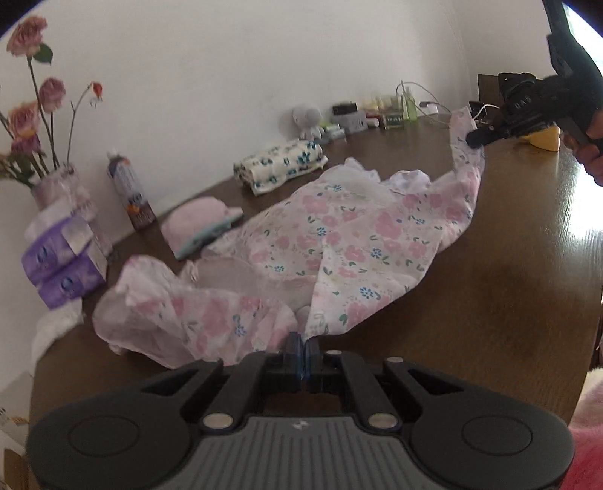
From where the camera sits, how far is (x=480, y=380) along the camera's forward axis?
0.508ft

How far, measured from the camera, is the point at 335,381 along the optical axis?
0.096 m

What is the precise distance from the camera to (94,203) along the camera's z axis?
1.755 feet

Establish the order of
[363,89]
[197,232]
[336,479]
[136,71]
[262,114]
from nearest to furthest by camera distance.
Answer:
1. [336,479]
2. [197,232]
3. [136,71]
4. [262,114]
5. [363,89]

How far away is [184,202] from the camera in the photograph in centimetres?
65.5

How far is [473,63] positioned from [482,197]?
5.007 ft

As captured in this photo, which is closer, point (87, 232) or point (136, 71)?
point (87, 232)

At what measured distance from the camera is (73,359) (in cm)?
27.7

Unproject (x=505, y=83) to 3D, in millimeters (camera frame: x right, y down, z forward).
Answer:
(975, -905, 826)

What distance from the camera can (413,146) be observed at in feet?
1.871

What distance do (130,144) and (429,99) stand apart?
4.044ft

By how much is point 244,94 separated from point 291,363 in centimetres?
77.4

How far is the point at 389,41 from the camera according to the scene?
795mm

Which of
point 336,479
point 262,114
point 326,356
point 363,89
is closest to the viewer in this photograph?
point 336,479

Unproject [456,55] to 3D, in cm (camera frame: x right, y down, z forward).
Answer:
(86.7, -120.9, 102.1)

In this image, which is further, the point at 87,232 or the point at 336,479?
the point at 87,232

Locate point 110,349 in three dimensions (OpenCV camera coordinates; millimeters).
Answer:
(-235, 95, 276)

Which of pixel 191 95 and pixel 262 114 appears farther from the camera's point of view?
pixel 262 114

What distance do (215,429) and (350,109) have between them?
932mm

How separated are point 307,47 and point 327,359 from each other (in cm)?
92.8

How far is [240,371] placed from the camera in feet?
0.285

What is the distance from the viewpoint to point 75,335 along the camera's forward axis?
320 mm

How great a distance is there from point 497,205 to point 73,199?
75.9 cm
